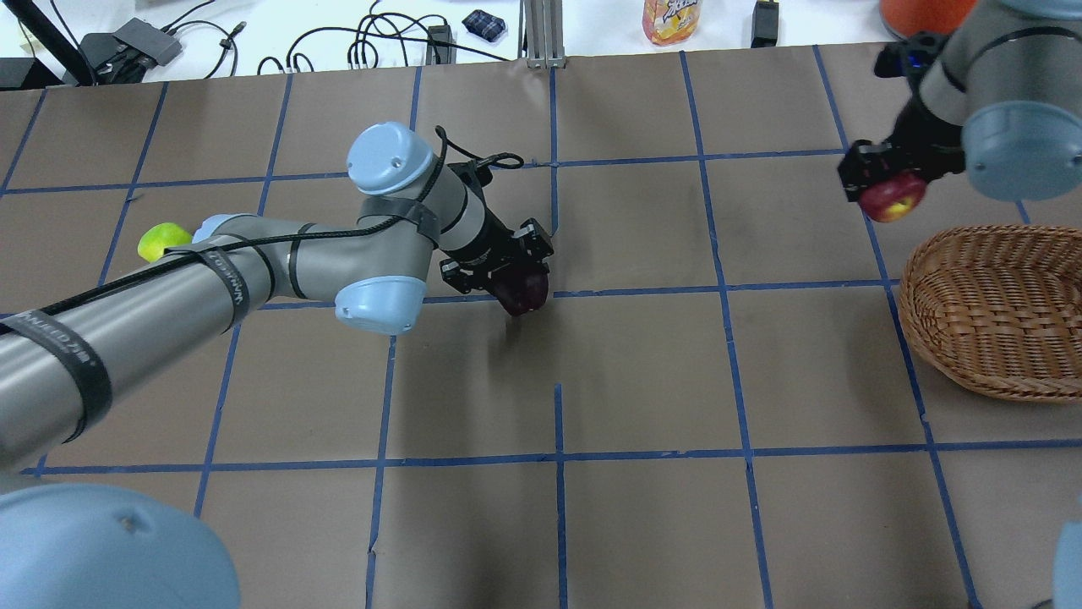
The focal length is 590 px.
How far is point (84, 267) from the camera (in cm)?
94.9
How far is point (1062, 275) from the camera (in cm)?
83.6
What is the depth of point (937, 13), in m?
1.070
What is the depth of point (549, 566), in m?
0.726
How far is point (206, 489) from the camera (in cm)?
79.5
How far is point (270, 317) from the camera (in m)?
0.898
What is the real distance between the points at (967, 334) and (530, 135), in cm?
71.4
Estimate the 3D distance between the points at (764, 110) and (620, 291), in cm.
42.1
